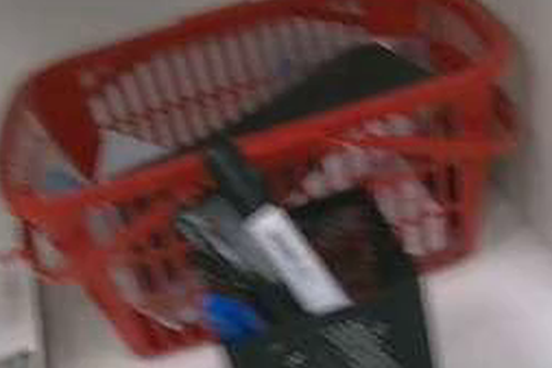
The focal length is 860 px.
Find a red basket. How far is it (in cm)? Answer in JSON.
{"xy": [420, 144], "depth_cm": 37.6}
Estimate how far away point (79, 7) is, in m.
0.493
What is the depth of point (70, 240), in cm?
38.4
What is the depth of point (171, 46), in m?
0.507
